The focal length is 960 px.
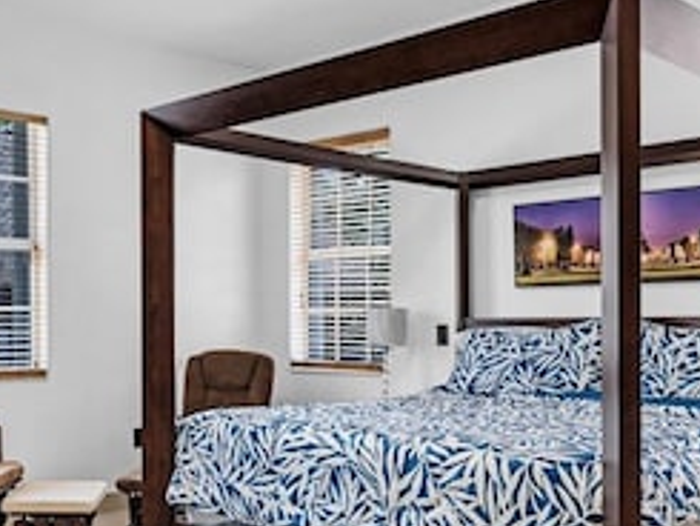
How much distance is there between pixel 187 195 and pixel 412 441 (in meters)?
3.79

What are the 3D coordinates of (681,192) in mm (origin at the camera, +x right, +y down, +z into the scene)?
(1638, -341, 4934)

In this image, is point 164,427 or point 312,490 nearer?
point 312,490

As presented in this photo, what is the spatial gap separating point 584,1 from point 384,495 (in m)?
1.58

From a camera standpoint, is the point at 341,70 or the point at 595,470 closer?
the point at 595,470

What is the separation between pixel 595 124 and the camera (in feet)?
17.2

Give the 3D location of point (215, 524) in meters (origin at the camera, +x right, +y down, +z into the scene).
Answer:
(-0.51, 0.99, 3.55)

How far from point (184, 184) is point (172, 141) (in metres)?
2.54

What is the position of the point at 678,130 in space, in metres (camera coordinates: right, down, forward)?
(1.63, -0.66, 4.97)

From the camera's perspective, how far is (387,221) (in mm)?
6338

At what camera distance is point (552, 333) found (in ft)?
16.2

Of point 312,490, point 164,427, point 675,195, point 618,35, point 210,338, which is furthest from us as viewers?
point 210,338

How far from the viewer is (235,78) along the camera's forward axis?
22.6 feet

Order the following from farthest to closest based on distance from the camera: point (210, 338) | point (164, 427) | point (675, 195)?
point (210, 338)
point (675, 195)
point (164, 427)

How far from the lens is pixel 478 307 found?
226 inches

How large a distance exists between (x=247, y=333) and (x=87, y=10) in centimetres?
247

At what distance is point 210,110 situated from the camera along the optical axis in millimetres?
3756

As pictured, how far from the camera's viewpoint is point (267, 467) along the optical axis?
11.2ft

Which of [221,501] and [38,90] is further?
[38,90]

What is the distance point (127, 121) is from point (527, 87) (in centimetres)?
247

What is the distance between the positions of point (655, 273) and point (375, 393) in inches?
79.9

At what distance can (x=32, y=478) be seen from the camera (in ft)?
17.9

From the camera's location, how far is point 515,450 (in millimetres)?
2907
